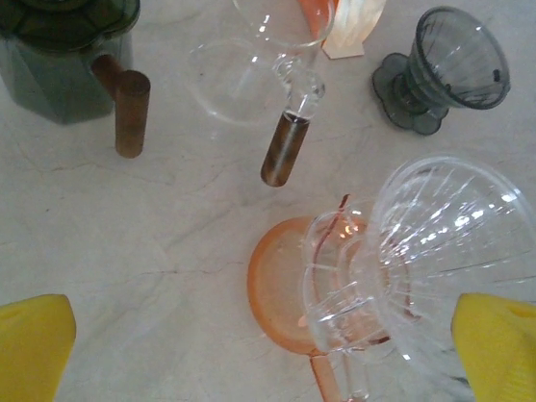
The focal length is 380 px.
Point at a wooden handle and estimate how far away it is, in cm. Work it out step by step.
Position in the image: (285, 147)
Opposite edges: (269, 144), (297, 155)
Apparent span = √((297 - 269)² + (155 - 144)²) = 30 px
Actual span ≈ 2.1 cm
Distance from the camera = focal length × actual span / apparent span = 380 × 2.1 / 30 = 26.6 cm
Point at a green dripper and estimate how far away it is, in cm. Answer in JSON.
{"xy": [54, 46], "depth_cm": 20.0}
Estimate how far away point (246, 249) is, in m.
0.301
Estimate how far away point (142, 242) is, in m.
0.276
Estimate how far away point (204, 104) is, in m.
0.328
